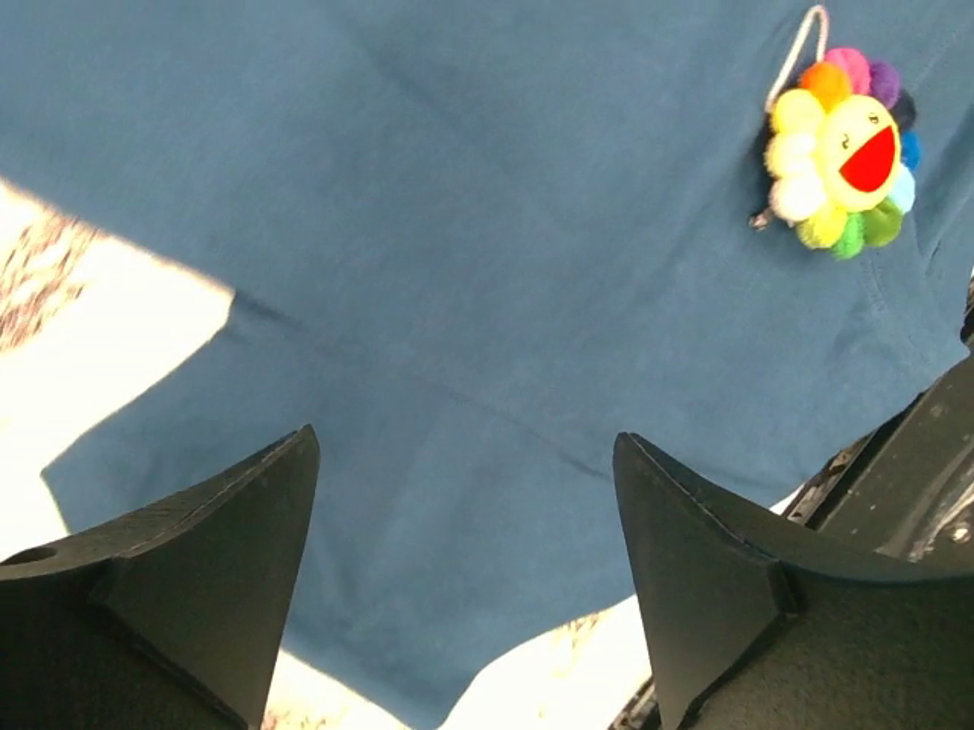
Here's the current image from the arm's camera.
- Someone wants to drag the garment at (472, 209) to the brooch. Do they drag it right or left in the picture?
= right
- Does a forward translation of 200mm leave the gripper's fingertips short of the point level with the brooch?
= No
